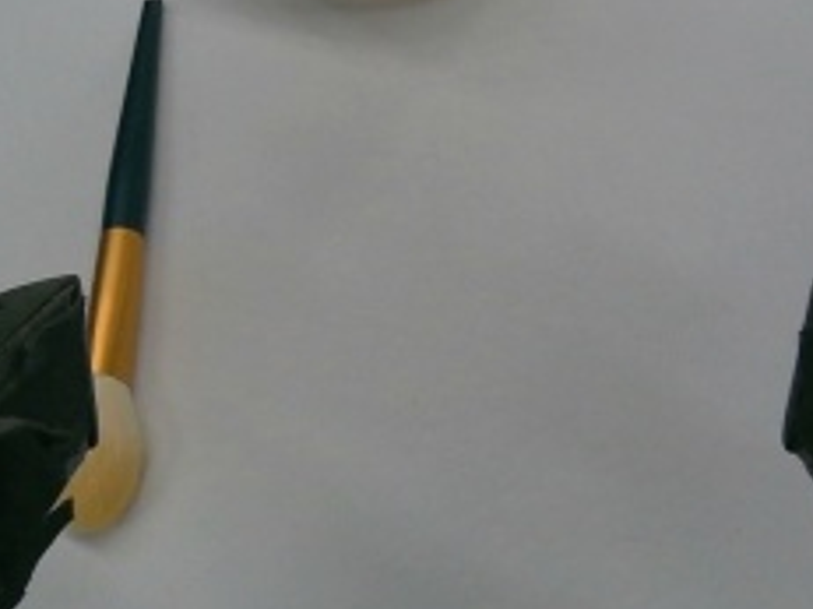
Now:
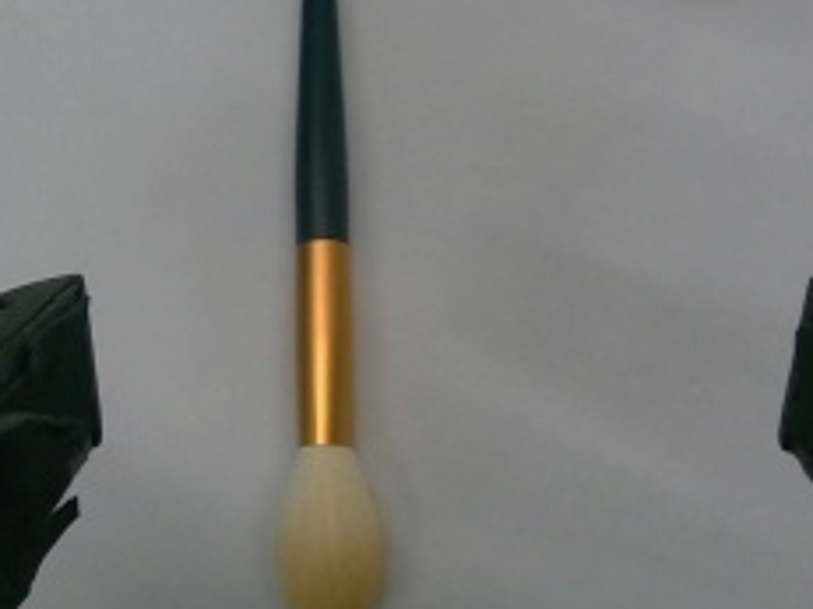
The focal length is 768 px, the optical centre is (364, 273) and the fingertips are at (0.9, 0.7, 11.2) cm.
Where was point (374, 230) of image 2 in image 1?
[173, 229]
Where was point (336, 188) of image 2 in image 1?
[138, 191]
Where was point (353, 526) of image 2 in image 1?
[116, 442]
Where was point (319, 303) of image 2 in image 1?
[112, 275]
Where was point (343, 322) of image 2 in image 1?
[133, 293]
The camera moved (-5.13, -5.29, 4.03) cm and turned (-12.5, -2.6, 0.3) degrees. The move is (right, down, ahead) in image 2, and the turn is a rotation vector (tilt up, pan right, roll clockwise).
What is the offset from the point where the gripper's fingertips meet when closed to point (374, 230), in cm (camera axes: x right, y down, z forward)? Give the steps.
Same point in image 1: (173, 229)
Lens distortion: small
Without the rotation = (173, 229) rotated by (12.5, 2.6, -0.3) degrees = (203, 58)
Parallax in y = 58 - 230 = -172 px
Pixels from centre = 58 - 273 = -215 px
Depth = (focal length × move down - pixels from centre × move ahead) / parallax = (768 × (-5.29) - (-215) × 4.03) / (-172) = (-4062.72 - (-866.45)) / (-172) = -3196.27 / (-172) = 18.6 cm
Right of the camera = (x - centre x) × depth / focal length = (374 - 364) × 18.6 / 768 = 0.2 cm
Down from the camera = (y - centre y) × depth / focal length = (230 - 273) × 18.6 / 768 = -1.0 cm
From the fingertips = (right, down, depth) - fingertips = (0.2, -1.0, 18.6) - (0.9, 0.7, 11.2) = (-0.7, -1.7, 7.4) cm
Is that point where the fingertips would close? no
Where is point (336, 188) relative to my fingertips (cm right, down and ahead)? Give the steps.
Same point in image 1: (138, 191)
Lens distortion: small
Without the rotation = (138, 191) rotated by (12.5, 2.6, -0.3) degrees = (165, 18)
Parallax in x = 165 - 336 = -171 px
Pixels from centre = 165 - 364 = -199 px
Depth = (focal length × move right - pixels from centre × move ahead) / parallax = (768 × (-5.13) - (-199) × 4.03) / (-171) = (-3939.84 - (-801.97)) / (-171) = -3137.87 / (-171) = 18.4 cm
Right of the camera = (x - centre x) × depth / focal length = (336 - 364) × 18.4 / 768 = -0.7 cm
Down from the camera = (y - centre y) × depth / focal length = (188 - 273) × 18.4 / 768 = -2.0 cm
From the fingertips = (right, down, depth) - fingertips = (-0.7, -2.0, 18.4) - (0.9, 0.7, 11.2) = (-1.6, -2.7, 7.2) cm
Is that point where the fingertips would close? no
